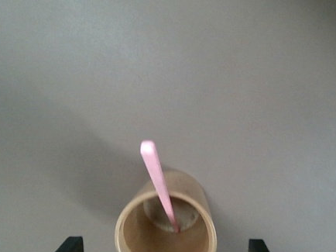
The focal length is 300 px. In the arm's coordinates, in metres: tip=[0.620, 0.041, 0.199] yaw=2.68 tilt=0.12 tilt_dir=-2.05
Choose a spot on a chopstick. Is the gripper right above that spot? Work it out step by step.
Chopstick: pixel (158, 182)
Spot straight below the gripper: (174, 210)
Offset right in the picture ≈ -0.008 m
Offset up in the picture ≈ 0.031 m
Picture right, in the arm's axes = (cos(yaw), sin(yaw)) = (cos(2.68), sin(2.68)) = (-0.895, 0.445)
Picture up, in the arm's axes = (-sin(yaw), cos(yaw)) = (-0.445, -0.895)
Move = offset right × picture right + offset up × picture up = -0.008 × (-0.895, 0.445) + 0.031 × (-0.445, -0.895) = (-0.007, -0.031) m
Goal = tip + move = (0.620, 0.041) + (-0.007, -0.031) = (0.613, 0.010) m
Length of the move = √((-0.007)² + (-0.031)²) = 0.032 m
Lined up (within 0.02 m)? 0.032 ≥ 0.02, so no
